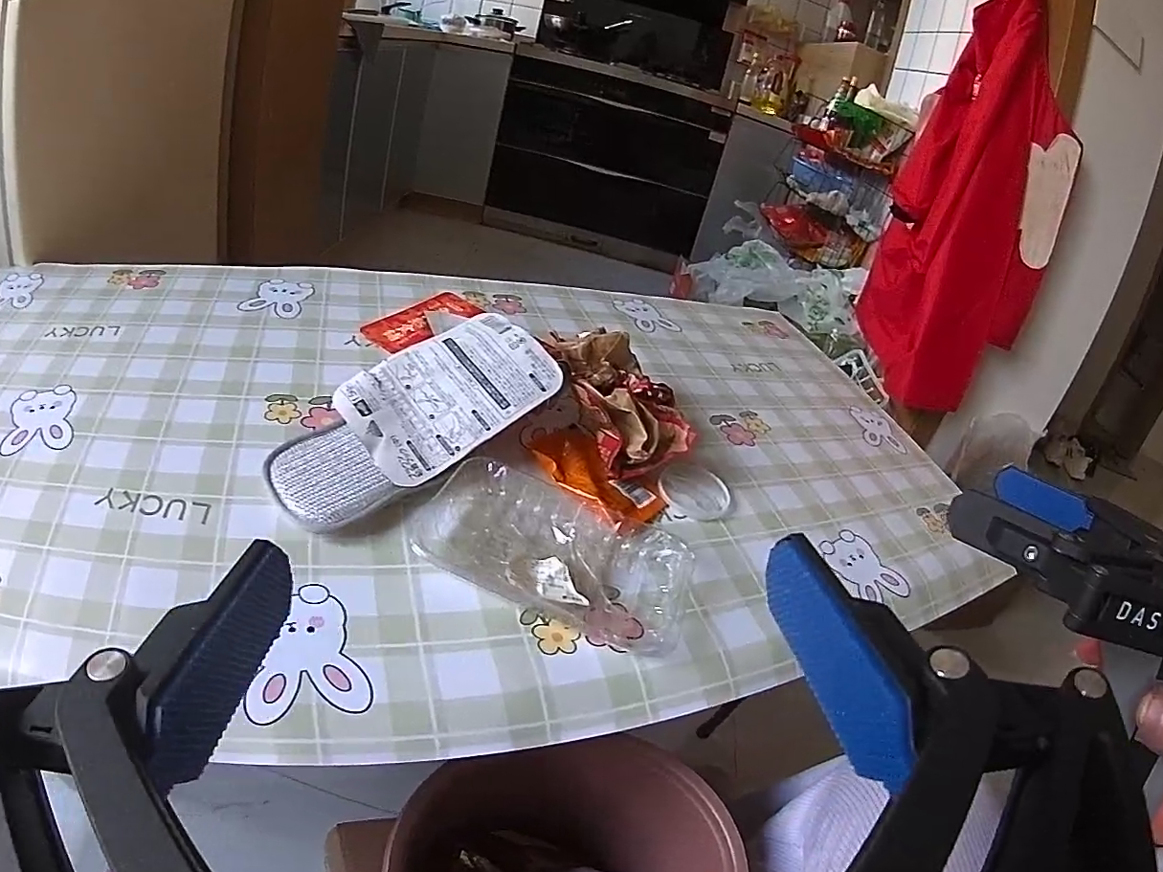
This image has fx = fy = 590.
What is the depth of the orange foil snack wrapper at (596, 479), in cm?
50.6
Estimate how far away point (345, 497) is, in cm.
38.7
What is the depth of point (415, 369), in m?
0.473
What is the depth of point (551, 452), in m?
0.489
